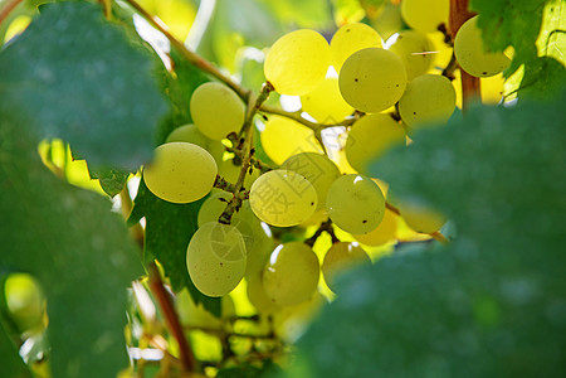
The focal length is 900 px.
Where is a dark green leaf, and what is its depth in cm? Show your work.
Position in the image: (170, 240)
Edge pixels: (142, 180), (215, 315)
Size in the image = √((215 − 142)² + (315 − 180)²) = 153 px
True size ≈ 4.3 cm
Depth = focal length × true size ÷ size in the image = 900 × 4.3 ÷ 153 = 25.3 cm
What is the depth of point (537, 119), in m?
0.167
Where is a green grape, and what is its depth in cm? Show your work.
Position in the image: (216, 258)
Edge pixels: (214, 295), (219, 223)
Size in the image = √((219 − 214)² + (295 − 223)²) = 72 px
True size ≈ 1.8 cm
Depth = focal length × true size ÷ size in the image = 900 × 1.8 ÷ 72 = 22.5 cm
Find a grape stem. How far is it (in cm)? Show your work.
Position in the image: (245, 153)
Edge pixels: (228, 223), (266, 82)
Size in the image = √((266 − 228)² + (223 − 82)²) = 146 px
True size ≈ 4.0 cm
Depth = focal length × true size ÷ size in the image = 900 × 4.0 ÷ 146 = 24.7 cm
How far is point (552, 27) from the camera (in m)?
0.227
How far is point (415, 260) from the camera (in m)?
0.165
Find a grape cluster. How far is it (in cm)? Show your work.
Position in the image: (307, 159)
Edge pixels: (189, 267), (476, 18)
Size in the image = √((476 − 189)² + (267 − 18)²) = 380 px
True size ≈ 10.3 cm
Depth = focal length × true size ÷ size in the image = 900 × 10.3 ÷ 380 = 24.4 cm
